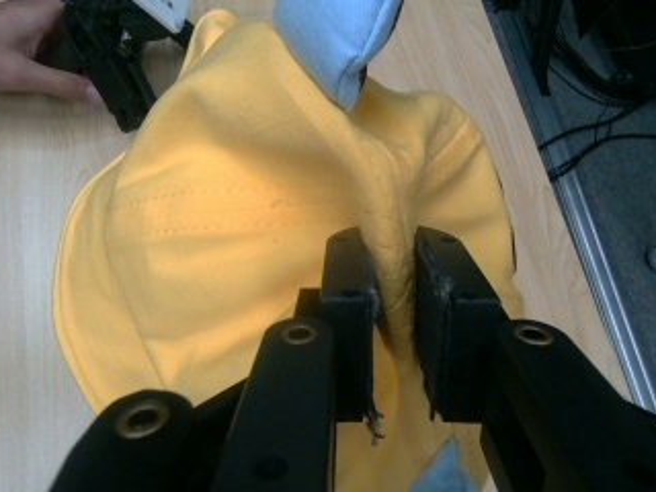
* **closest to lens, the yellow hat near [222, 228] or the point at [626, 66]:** The yellow hat near [222, 228].
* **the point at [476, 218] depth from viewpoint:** 6.2 inches.
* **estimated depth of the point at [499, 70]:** 20.9 inches.
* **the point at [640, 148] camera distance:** 56.2 inches.
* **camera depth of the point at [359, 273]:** 3.4 inches.
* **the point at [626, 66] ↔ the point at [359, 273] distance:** 64.7 inches.
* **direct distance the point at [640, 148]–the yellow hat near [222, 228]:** 67.4 inches.
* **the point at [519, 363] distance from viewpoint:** 2.5 inches.
